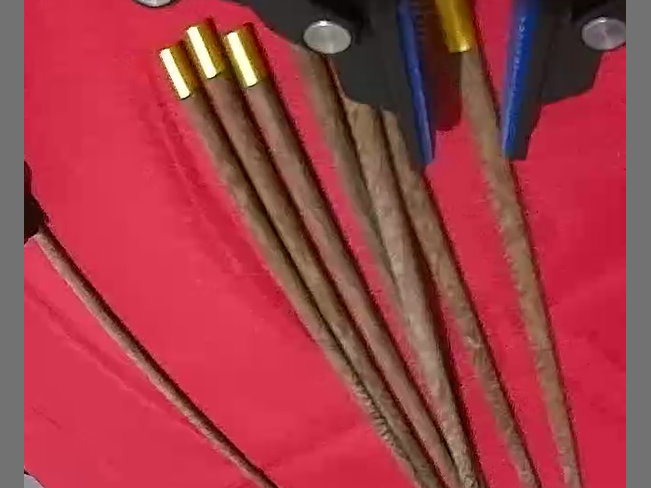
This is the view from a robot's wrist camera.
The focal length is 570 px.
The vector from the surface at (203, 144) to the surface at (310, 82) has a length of 4.3 cm.
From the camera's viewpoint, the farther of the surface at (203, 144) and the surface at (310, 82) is the surface at (203, 144).
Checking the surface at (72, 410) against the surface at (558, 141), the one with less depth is the surface at (558, 141).
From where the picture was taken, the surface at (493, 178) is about 14.1 cm away.
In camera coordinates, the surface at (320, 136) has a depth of 15.6 cm.
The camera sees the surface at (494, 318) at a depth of 17.0 cm.
